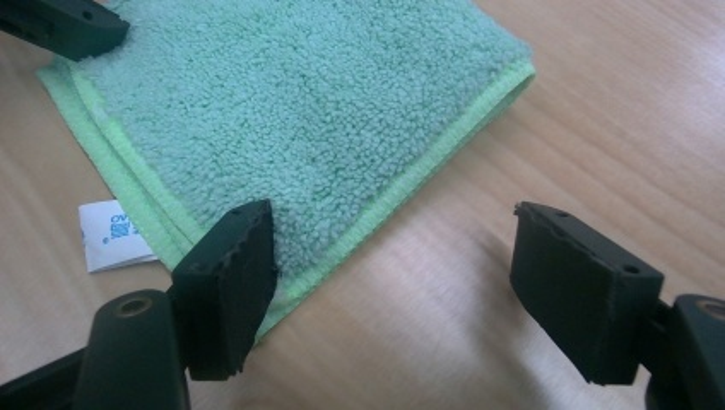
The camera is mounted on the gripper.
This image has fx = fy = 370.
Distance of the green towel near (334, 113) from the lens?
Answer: 11.7 cm.
